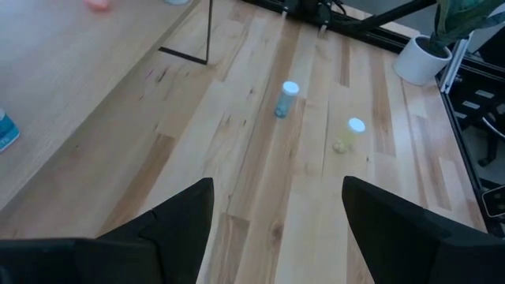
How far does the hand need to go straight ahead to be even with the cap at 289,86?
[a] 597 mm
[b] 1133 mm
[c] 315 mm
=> [c]
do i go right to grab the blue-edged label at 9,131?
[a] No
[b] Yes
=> [a]
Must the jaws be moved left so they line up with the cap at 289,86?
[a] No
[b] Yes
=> [a]
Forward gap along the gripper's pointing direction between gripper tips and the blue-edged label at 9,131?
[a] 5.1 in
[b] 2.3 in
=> [b]
